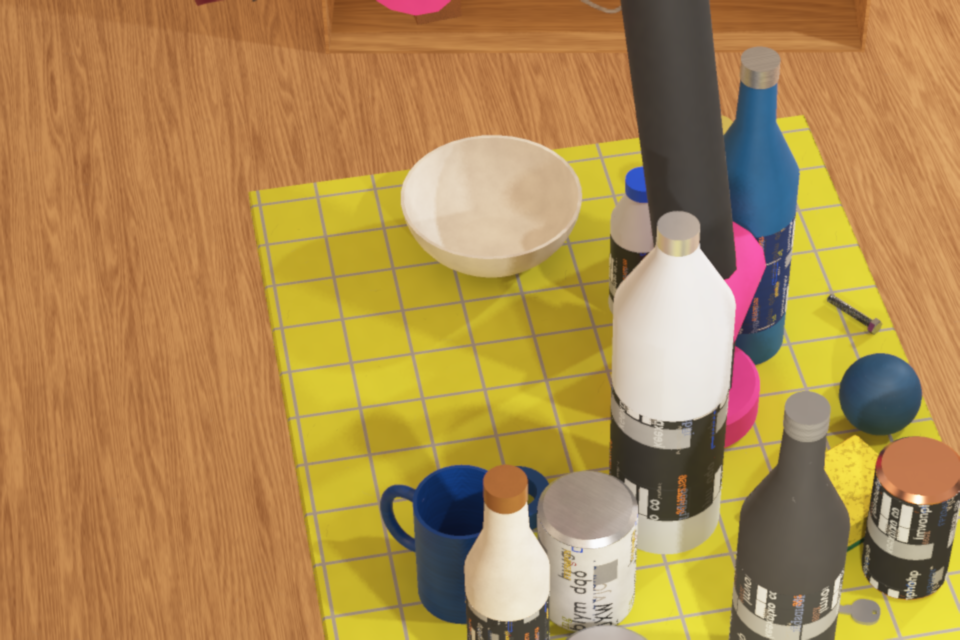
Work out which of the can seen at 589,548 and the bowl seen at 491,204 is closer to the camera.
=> The can.
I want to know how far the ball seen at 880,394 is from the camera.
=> 6.3 feet.
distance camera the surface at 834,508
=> 5.4 feet.
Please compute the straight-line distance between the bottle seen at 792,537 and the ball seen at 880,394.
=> 1.0 feet.
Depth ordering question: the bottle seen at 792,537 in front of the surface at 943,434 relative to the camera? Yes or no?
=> Yes.
